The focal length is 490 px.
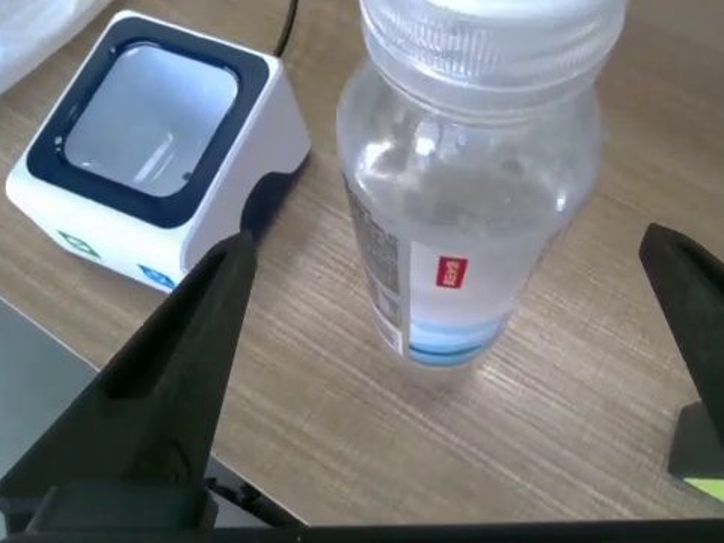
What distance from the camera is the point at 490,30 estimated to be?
0.06 m

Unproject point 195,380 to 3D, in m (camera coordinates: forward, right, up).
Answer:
(0.087, -0.028, -0.019)

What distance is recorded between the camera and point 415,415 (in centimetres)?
23.1

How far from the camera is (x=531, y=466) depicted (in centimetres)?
21.6

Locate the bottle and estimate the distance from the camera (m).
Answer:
[459,196], 0.089 m

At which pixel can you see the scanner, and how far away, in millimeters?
(151, 142), 234 millimeters

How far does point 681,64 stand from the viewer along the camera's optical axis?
0.30m

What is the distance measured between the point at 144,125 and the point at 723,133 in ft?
1.06

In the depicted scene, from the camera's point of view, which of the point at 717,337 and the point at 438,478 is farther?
the point at 438,478

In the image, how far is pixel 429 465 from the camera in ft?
0.72

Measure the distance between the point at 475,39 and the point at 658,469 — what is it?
0.22 meters

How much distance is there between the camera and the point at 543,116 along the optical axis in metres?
0.08

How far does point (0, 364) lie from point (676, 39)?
119.7 centimetres

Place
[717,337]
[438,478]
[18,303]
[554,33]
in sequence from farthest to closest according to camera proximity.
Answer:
[18,303]
[438,478]
[717,337]
[554,33]

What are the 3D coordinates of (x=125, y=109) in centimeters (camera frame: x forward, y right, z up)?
(24.0, -11.0, 7.6)

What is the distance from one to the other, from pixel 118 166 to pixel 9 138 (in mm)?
137

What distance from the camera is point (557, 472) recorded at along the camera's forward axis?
0.701ft

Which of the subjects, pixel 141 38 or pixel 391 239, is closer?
pixel 391 239

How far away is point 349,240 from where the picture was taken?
0.27 m
